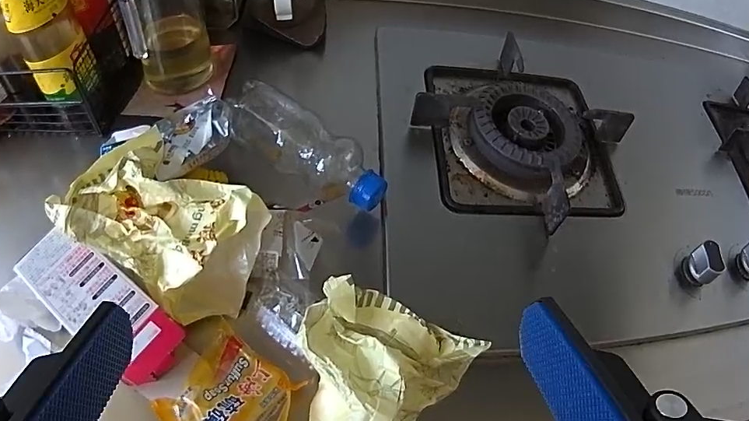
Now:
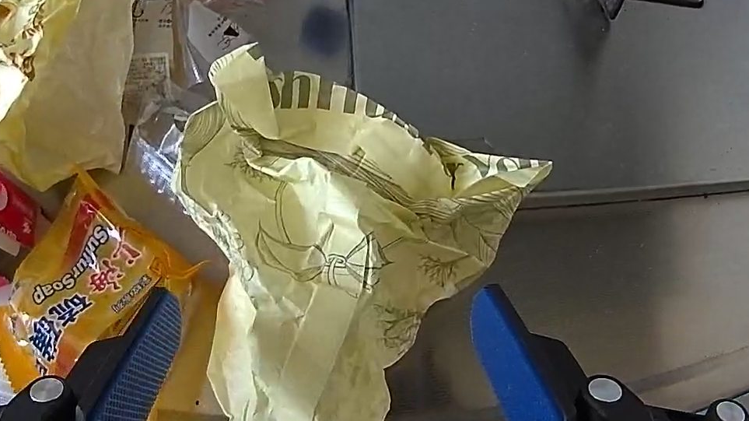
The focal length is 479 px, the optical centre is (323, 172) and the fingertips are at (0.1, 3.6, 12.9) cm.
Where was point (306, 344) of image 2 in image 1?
out of view
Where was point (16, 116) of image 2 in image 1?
[184, 285]
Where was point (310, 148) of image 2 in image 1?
[369, 327]
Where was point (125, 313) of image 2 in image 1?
[267, 408]
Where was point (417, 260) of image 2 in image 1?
[419, 386]
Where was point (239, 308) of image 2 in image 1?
[326, 407]
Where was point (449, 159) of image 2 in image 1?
[439, 336]
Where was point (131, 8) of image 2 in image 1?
[262, 226]
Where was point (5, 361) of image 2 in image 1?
out of view
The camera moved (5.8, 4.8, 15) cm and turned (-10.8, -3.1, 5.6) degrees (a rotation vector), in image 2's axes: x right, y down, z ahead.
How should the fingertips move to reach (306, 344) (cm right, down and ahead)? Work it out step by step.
Match in image 1: out of view, so can't triangulate
Depth by eye ≈ 11.3 cm
Right of the camera = (x - centre x) × depth / focal length = (306 - 323) × 11.3 / 479 = -0.4 cm
Down from the camera = (y - centre y) × depth / focal length = (344 - 172) × 11.3 / 479 = 4.1 cm
From the fingertips = (right, down, depth) - fingertips = (-0.4, 4.1, 11.3) - (0.1, 3.6, 12.9) = (-0.5, 0.5, -1.6) cm
Between the fingers? yes
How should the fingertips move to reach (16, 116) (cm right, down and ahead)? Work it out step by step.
Match in image 1: (184, 285)
Lens distortion: too large to triangulate
Depth by eye ≈ 16.9 cm
Right of the camera ≈ -12.8 cm
Down from the camera ≈ -2.3 cm
From the fingertips = (right, down, depth) - fingertips = (-12.8, -2.3, 16.9) - (0.1, 3.6, 12.9) = (-12.9, -5.9, 4.0) cm
Between the fingers? no
